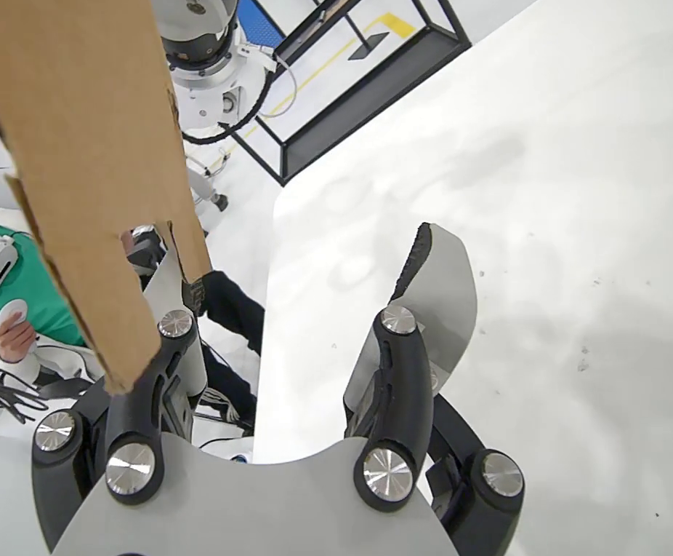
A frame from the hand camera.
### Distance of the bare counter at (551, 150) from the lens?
283 mm.

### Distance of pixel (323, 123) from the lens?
1214 mm.

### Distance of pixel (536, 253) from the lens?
250 mm.

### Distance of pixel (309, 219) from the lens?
432 mm.

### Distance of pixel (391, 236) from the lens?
339 mm.

